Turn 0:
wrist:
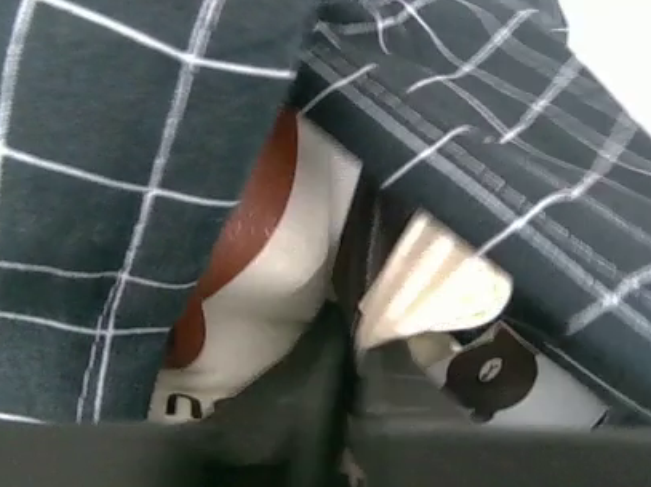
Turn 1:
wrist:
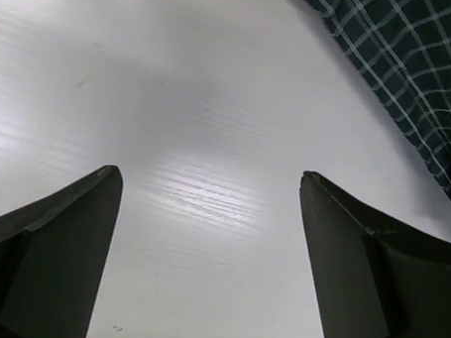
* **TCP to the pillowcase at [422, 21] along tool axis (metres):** 0.109
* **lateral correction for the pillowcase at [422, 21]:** right
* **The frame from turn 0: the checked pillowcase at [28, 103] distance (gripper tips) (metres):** 0.088
